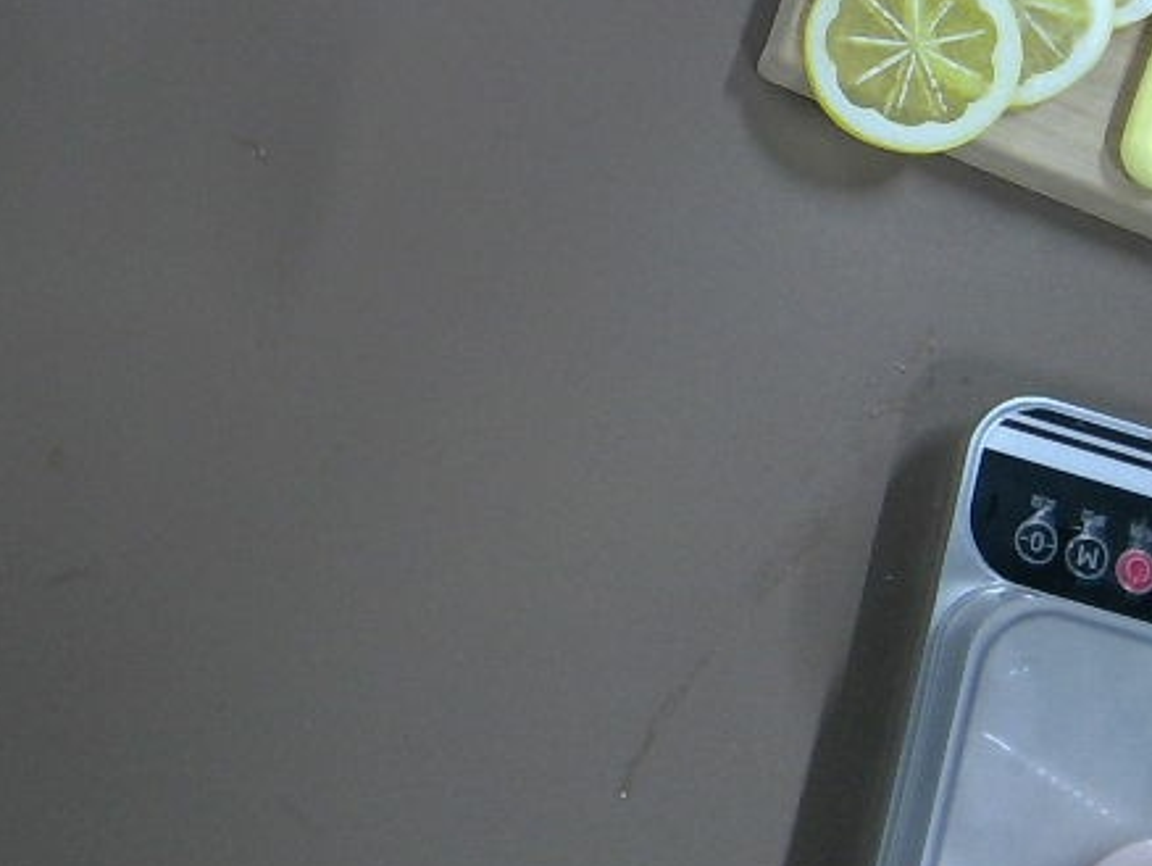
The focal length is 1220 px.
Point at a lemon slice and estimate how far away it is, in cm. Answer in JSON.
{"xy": [911, 35], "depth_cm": 33.4}
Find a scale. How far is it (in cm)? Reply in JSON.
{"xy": [1069, 767], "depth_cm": 30.0}
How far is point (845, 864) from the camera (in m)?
0.327
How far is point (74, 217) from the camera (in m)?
0.333
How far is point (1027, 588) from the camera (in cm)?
31.9
